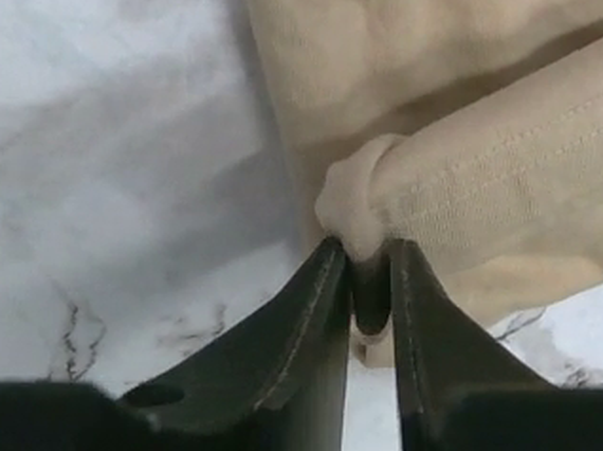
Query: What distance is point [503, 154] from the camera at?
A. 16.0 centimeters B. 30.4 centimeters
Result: A
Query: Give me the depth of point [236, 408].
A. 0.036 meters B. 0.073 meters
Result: B
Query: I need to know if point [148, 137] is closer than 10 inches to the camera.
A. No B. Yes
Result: B
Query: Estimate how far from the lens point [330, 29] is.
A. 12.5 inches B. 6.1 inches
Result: B
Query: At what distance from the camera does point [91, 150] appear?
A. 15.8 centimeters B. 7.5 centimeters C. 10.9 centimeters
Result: A
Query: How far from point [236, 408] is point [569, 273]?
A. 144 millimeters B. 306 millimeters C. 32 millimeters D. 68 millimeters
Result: A
